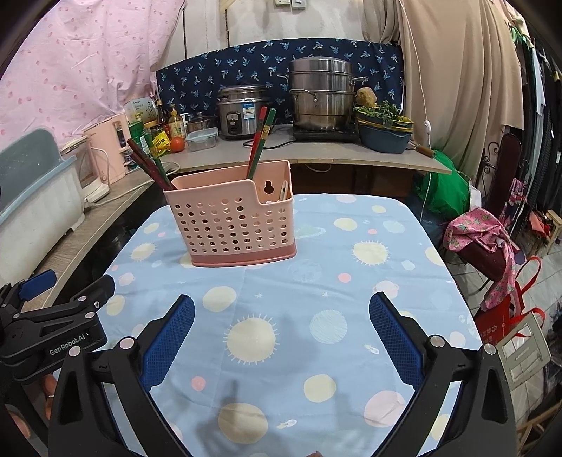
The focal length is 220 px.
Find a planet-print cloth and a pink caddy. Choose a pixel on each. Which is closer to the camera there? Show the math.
Planet-print cloth: pixel (281, 351), depth: about 23.5 cm
Pink caddy: pixel (232, 224), depth: about 31.3 cm
Comparison: 23.5 < 31.3
Closer: planet-print cloth
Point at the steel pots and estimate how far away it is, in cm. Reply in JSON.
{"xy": [321, 93], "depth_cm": 70.5}
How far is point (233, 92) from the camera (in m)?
0.80
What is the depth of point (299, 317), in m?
0.27
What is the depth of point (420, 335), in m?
0.07
